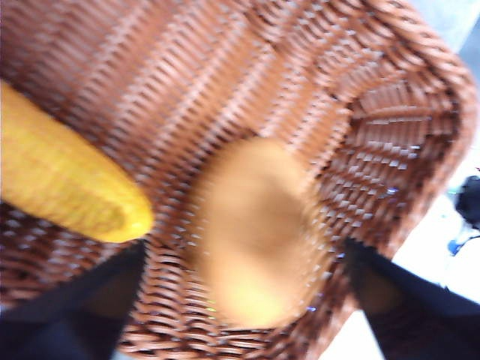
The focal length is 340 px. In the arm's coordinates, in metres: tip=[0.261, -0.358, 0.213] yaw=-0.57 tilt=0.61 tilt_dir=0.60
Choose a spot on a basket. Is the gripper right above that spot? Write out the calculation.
Basket: at (374, 112)
Spot straight below the gripper: (217, 249)
Error right in the picture ≈ 0.106 m
Error up in the picture ≈ 0.090 m
Picture right, in the arm's axes = (cos(yaw), sin(yaw)) = (cos(-0.57), sin(-0.57)) = (0.842, -0.540)
Picture up, in the arm's axes = (-sin(yaw), cos(yaw)) = (0.540, 0.842)
Move = error right · picture right + error up · picture up = 0.106 · (0.842, -0.540) + 0.090 · (0.540, 0.842) = (0.138, 0.019) m
New position = tip + move = (0.261, -0.358) + (0.138, 0.019) = (0.399, -0.339) m
Distance to move = √(0.138² + 0.019²) = 0.139 m
Lined up (within 0.02 m)? 0.139 ≥ 0.02, so no
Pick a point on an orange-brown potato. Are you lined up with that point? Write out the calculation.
Orange-brown potato: at (259, 232)
Spot straight below the gripper: (217, 249)
Error right in the picture ≈ 0.025 m
Error up in the picture ≈ 0.009 m
Picture right, in the arm's axes = (cos(yaw), sin(yaw)) = (cos(-0.57), sin(-0.57)) = (0.842, -0.540)
Picture up, in the arm's axes = (-sin(yaw), cos(yaw)) = (0.540, 0.842)
Move = error right · picture right + error up · picture up = 0.025 · (0.842, -0.540) + 0.009 · (0.540, 0.842) = (0.026, -0.006) m
New position = tip + move = (0.261, -0.358) + (0.026, -0.006) = (0.287, -0.364) m
Distance to move = √(0.026² + (-0.006)²) = 0.027 m
Lined up (within 0.02 m)? 0.027 ≥ 0.02, so no
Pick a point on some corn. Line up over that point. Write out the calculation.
Corn: at (67, 172)
Spot straight below the gripper: (217, 249)
Error right in the picture ≈ -0.074 m
Error up in the picture ≈ 0.036 m
Picture right, in the arm's axes = (cos(yaw), sin(yaw)) = (cos(-0.57), sin(-0.57)) = (0.842, -0.540)
Picture up, in the arm's axes = (-sin(yaw), cos(yaw)) = (0.540, 0.842)
Move = error right · picture right + error up · picture up = -0.074 · (0.842, -0.540) + 0.036 · (0.540, 0.842) = (-0.043, 0.070) m
New position = tip + move = (0.261, -0.358) + (-0.043, 0.070) = (0.218, -0.288) m
Distance to move = √((-0.043)² + 0.070²) = 0.082 m
Lined up before moving (within 0.02 m)? 0.082 ≥ 0.02, so no
